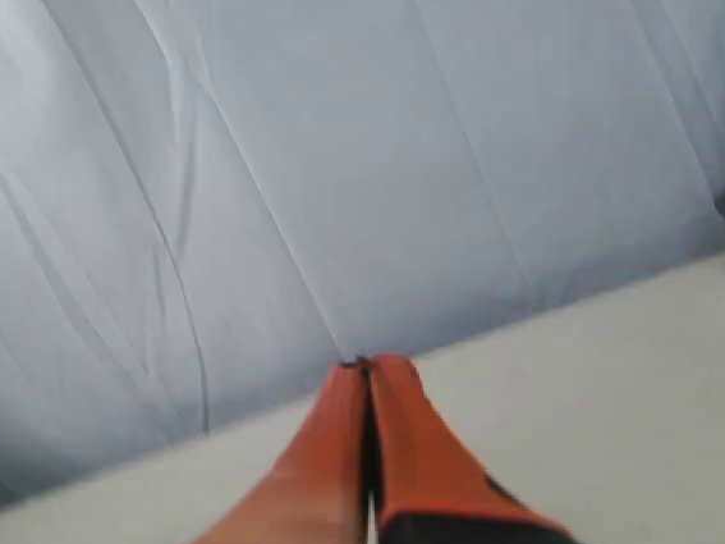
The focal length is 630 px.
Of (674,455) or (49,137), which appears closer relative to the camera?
(674,455)

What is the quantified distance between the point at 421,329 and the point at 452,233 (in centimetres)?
12.5

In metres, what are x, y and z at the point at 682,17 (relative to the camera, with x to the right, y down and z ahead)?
(0.324, -0.258, 0.630)

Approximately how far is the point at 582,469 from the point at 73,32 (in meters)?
0.648

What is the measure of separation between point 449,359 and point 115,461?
0.475 meters

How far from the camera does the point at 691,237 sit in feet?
2.297

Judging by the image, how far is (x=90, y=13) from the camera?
66.3 centimetres

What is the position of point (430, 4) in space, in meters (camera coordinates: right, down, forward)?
(0.070, -0.277, 0.641)

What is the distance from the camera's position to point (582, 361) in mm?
592

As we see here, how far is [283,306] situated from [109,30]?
1.180ft

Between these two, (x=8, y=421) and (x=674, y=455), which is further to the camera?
(x=8, y=421)

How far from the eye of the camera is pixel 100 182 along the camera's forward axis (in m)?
0.725

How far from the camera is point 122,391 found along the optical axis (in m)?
0.818

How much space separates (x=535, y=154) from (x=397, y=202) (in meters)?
0.160

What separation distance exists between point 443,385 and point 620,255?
257 millimetres

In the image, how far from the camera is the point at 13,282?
0.777 metres

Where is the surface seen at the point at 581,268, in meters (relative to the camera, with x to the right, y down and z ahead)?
(0.250, -0.005, 0.723)

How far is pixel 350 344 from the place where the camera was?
0.775m

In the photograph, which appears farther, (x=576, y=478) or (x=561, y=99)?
(x=561, y=99)

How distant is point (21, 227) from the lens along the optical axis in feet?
2.461

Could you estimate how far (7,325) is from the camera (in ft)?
2.623
